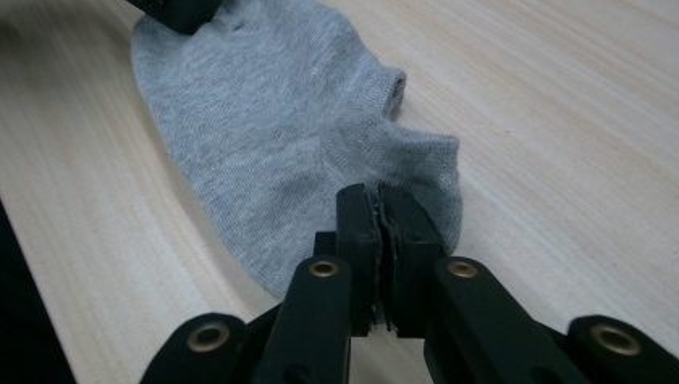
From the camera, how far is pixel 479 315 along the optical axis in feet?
0.19

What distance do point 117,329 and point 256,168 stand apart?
69 mm

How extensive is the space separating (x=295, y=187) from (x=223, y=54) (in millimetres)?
76

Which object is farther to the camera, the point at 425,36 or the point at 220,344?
the point at 425,36

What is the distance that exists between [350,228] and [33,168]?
14.2 cm

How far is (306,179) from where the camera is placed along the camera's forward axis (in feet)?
0.36

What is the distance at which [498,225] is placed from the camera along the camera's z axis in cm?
11.7

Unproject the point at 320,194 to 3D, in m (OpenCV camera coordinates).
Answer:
(-0.006, 0.001, 0.108)

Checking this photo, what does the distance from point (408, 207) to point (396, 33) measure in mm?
102

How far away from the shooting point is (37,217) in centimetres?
13.2

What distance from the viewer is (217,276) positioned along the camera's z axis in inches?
4.63

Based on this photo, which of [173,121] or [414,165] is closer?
[414,165]

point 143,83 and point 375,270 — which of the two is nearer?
point 375,270

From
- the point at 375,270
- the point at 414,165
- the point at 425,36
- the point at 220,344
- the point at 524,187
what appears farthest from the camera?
the point at 425,36

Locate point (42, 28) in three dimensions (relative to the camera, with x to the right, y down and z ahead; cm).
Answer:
(-14.9, -8.2, 17.6)

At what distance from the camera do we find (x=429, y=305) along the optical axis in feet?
0.24

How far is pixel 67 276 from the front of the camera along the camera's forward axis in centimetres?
12.2

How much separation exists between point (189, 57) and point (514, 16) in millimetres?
142

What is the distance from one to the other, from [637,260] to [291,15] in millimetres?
145

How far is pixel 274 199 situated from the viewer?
10.5cm

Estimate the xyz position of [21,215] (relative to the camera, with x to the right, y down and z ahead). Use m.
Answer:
(-0.121, 0.009, 0.133)

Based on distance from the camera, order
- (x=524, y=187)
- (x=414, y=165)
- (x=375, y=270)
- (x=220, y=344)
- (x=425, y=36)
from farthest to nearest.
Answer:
(x=425, y=36) > (x=524, y=187) > (x=414, y=165) > (x=375, y=270) > (x=220, y=344)

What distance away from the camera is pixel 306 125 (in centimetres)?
12.3
